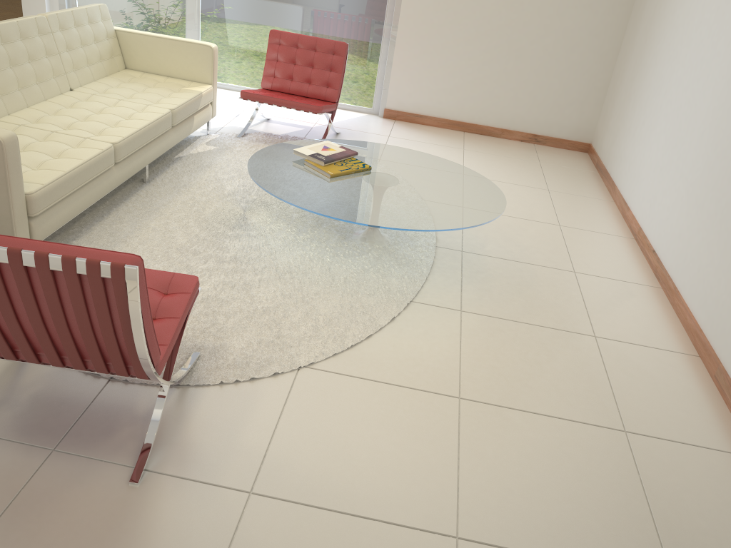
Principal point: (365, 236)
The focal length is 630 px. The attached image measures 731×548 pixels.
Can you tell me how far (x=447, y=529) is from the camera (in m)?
2.09

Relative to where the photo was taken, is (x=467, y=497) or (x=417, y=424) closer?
(x=467, y=497)

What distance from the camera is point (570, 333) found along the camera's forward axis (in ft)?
10.7

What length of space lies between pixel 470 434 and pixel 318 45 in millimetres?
3821

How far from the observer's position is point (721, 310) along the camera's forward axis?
3.12 meters

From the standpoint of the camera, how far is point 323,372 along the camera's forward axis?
107 inches

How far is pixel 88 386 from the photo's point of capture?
2.46 meters

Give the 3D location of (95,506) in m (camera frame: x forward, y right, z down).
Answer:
(1.99, -0.85, 0.85)

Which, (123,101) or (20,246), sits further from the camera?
(123,101)

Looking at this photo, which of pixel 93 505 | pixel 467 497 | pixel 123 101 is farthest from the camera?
pixel 123 101

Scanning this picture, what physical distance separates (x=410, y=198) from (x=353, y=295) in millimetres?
653

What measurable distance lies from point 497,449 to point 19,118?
324 cm

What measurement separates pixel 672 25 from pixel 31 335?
4.53 meters

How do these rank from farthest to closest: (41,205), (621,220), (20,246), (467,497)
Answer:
1. (621,220)
2. (41,205)
3. (467,497)
4. (20,246)

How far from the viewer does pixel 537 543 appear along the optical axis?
2.09 meters

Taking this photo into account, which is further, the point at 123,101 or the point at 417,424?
the point at 123,101

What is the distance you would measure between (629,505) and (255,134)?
4.08 m

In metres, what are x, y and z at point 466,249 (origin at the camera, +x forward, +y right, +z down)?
(3.97, 0.63, 0.08)

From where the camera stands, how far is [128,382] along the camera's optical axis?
2507 mm

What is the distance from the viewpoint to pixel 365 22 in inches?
240

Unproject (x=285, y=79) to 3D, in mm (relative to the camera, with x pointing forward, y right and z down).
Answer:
(5451, -693, -1356)

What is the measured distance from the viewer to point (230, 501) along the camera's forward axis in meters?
2.07

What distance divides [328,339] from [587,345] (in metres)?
1.31
